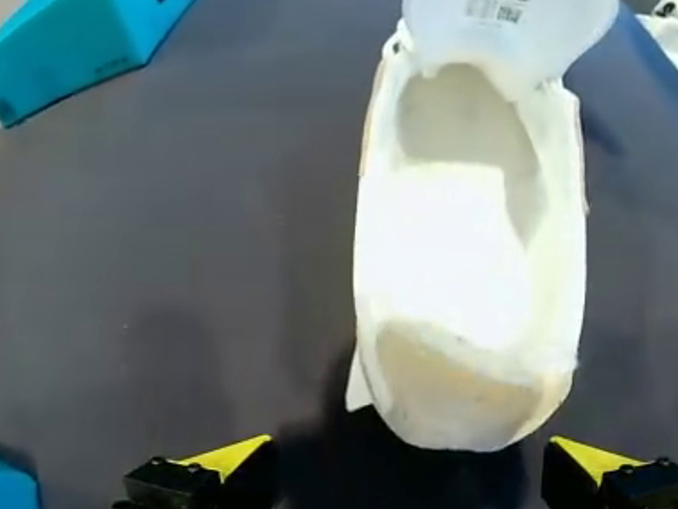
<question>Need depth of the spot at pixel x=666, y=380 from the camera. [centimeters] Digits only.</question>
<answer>16</answer>
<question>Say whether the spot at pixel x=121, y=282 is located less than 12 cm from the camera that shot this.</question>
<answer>nope</answer>
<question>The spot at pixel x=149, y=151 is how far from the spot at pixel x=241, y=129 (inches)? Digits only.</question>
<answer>3</answer>
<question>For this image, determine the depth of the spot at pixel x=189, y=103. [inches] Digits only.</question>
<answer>12</answer>
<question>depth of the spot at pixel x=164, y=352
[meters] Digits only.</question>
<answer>0.21</answer>
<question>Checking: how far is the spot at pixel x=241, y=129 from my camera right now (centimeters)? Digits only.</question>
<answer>28</answer>
